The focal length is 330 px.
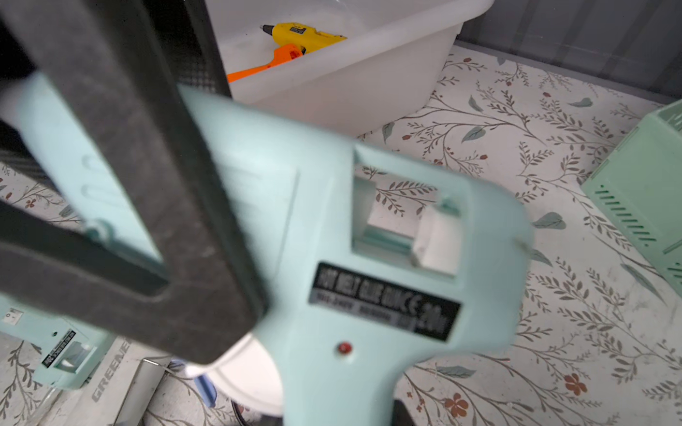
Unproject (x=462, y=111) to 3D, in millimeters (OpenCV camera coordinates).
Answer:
(143, -110, 392)

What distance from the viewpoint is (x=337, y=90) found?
30.3cm

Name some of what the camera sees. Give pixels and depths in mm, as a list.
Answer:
- translucent whitish box (391,63): 308 mm
- mint hot melt glue gun (340,229): 60 mm
- yellow glue gun (304,34): 441 mm

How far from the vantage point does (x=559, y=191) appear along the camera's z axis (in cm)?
32.8

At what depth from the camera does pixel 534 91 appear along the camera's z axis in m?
0.402

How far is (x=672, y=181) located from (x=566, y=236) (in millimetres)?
79

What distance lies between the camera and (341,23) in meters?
0.493

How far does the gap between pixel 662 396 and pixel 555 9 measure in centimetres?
41.1

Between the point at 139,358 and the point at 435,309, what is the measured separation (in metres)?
0.248

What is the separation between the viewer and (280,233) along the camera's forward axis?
0.060 m

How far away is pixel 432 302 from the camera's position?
0.197 feet

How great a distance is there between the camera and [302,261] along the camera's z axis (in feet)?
0.199

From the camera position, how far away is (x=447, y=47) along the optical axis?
327 millimetres

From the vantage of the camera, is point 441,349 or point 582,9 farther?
point 582,9

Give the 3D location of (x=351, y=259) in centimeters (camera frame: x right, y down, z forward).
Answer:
(0.2, 0.8, 6.0)

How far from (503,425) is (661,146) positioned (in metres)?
0.229

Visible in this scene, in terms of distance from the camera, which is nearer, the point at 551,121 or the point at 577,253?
the point at 577,253

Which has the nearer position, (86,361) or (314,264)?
(314,264)
